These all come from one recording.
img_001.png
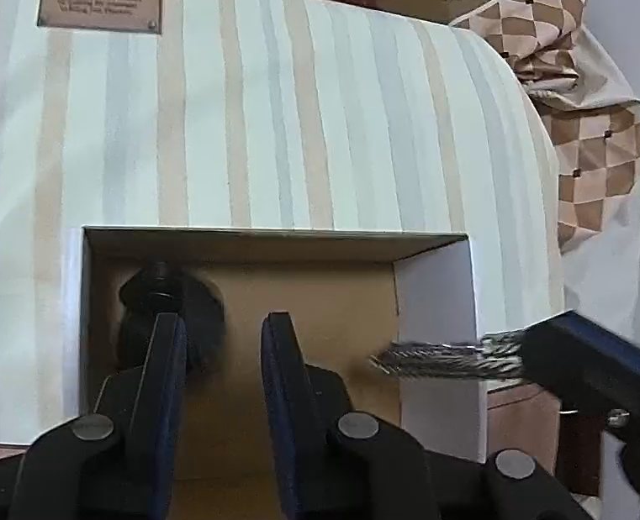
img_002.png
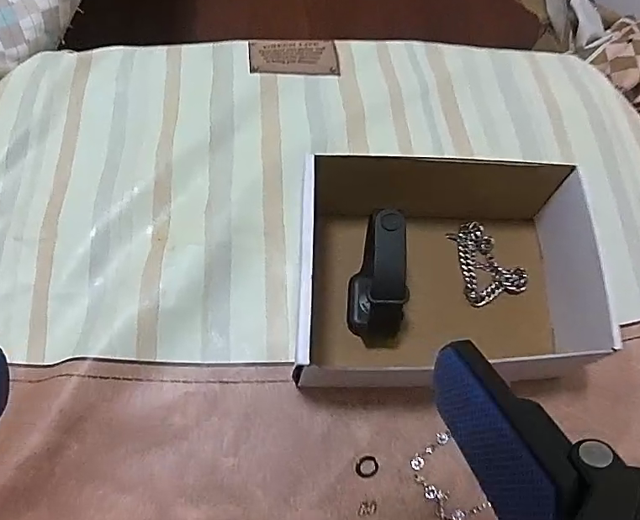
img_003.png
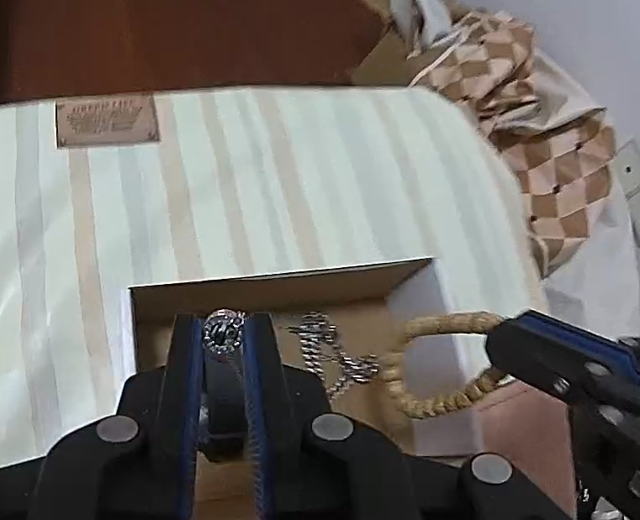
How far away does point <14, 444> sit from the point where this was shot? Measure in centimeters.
Somewhere near 25.1 centimetres.
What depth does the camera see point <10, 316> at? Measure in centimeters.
27.5 centimetres.
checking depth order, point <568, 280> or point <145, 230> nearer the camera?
Closer: point <145, 230>
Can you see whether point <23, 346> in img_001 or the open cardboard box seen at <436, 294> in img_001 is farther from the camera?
I think the open cardboard box seen at <436, 294> in img_001.
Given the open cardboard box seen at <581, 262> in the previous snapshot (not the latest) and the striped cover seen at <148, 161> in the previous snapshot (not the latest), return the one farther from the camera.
The striped cover is further.
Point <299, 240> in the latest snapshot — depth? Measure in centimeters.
About 36.0 centimetres.
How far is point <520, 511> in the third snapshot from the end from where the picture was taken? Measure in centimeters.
I'd say 6.9 centimetres.
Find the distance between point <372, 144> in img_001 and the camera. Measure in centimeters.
31.5 centimetres.
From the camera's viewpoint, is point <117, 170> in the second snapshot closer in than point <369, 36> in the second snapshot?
yes
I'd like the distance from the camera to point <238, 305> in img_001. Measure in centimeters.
Roughly 26.6 centimetres from the viewpoint.
